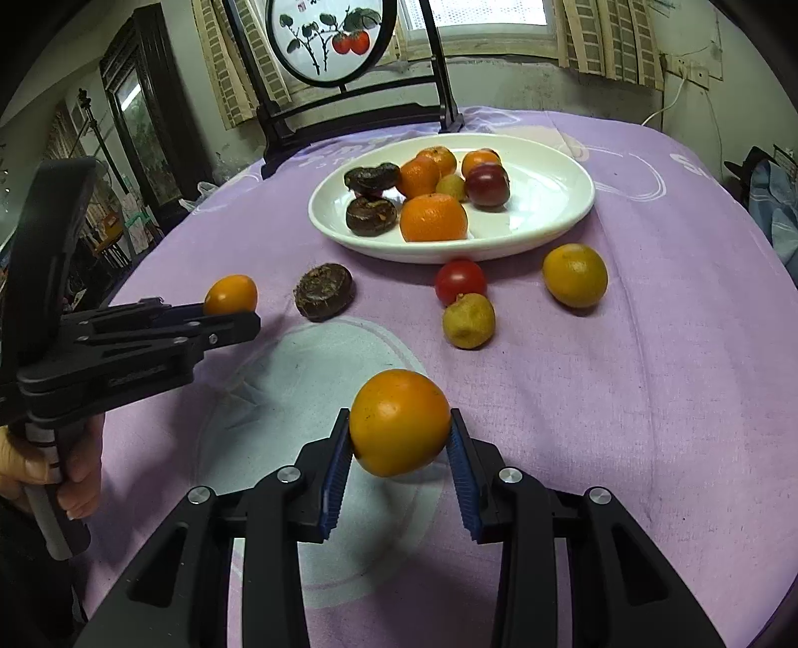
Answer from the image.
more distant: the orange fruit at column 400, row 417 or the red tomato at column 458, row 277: the red tomato
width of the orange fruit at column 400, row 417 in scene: 3.6 centimetres
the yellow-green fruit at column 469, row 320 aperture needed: 2.7 centimetres
